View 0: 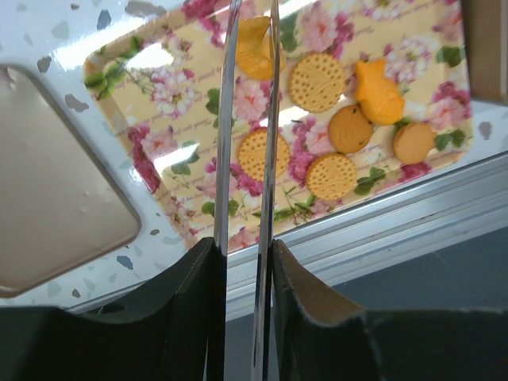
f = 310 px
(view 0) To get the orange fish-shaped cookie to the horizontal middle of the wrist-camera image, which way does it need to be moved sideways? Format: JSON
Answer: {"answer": "left"}
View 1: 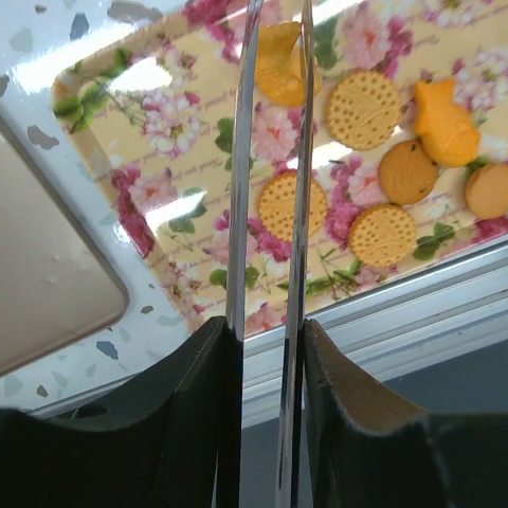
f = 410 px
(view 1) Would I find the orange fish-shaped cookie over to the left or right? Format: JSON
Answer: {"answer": "right"}
